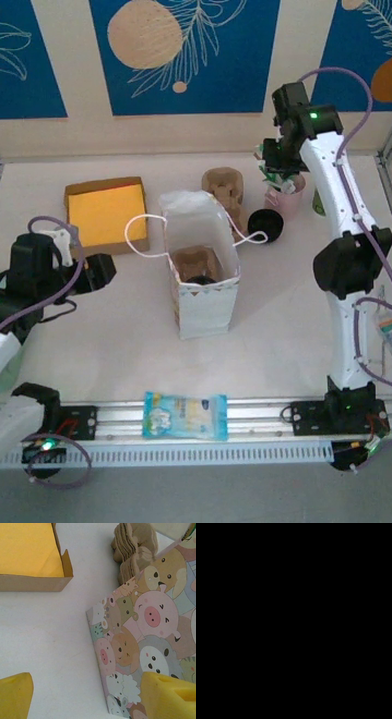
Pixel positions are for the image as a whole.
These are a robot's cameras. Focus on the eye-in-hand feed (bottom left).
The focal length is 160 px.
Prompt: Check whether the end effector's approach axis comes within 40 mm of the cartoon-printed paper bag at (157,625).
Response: No

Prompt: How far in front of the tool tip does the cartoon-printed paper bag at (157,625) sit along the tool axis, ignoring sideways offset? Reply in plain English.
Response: Roughly 108 mm ahead of the tips.

